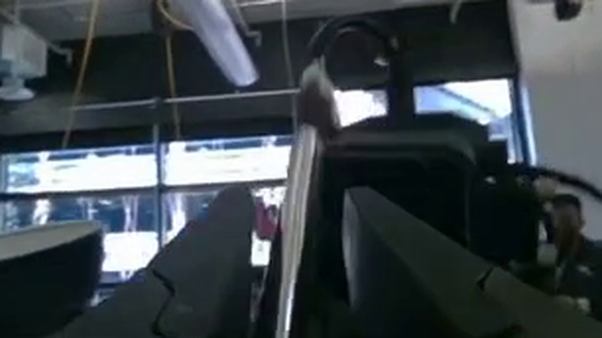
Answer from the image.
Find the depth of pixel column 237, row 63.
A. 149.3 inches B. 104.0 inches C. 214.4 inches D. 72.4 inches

A. 149.3 inches

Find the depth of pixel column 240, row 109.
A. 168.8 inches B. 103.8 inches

A. 168.8 inches

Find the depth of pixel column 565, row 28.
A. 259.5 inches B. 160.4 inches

B. 160.4 inches

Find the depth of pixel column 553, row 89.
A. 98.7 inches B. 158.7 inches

B. 158.7 inches

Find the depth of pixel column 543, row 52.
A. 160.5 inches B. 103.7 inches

A. 160.5 inches

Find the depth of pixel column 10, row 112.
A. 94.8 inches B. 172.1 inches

B. 172.1 inches

